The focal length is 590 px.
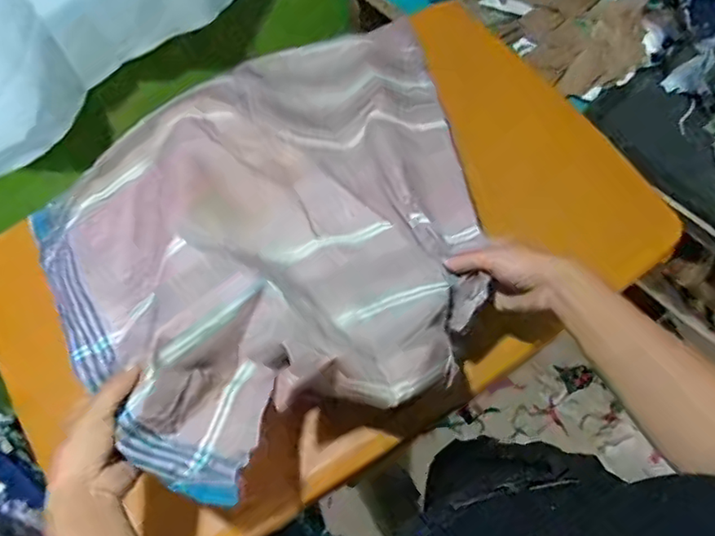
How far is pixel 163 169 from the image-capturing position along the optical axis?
1.906 feet

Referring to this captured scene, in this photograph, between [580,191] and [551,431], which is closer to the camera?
[580,191]

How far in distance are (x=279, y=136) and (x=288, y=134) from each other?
0.012m

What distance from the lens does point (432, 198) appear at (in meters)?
0.630

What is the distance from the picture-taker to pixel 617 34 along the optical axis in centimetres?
94.9

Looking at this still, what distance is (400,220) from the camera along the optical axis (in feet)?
1.835

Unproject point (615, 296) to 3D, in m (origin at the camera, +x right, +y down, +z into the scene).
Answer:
(0.211, 0.025, 0.488)

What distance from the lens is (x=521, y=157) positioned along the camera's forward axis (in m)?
1.071

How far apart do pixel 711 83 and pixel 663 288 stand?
0.448 metres

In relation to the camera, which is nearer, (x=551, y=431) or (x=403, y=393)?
(x=403, y=393)

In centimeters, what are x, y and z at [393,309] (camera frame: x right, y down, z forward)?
(3.2, 3.8, 53.0)

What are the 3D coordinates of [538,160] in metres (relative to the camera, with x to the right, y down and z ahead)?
(0.313, -0.184, 1.053)

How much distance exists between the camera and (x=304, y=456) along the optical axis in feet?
1.914

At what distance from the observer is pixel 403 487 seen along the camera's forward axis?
1.264m

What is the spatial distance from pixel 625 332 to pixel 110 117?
2.953ft

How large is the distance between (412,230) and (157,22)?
63.0 centimetres

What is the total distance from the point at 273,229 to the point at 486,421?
0.933 m

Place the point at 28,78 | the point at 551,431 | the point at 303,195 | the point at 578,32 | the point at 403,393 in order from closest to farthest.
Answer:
the point at 403,393
the point at 303,195
the point at 28,78
the point at 578,32
the point at 551,431

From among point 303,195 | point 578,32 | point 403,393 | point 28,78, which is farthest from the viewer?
point 578,32

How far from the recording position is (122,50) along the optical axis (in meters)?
0.945

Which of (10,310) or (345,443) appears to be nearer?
(345,443)

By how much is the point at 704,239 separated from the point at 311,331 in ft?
2.174

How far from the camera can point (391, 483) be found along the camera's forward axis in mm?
1268
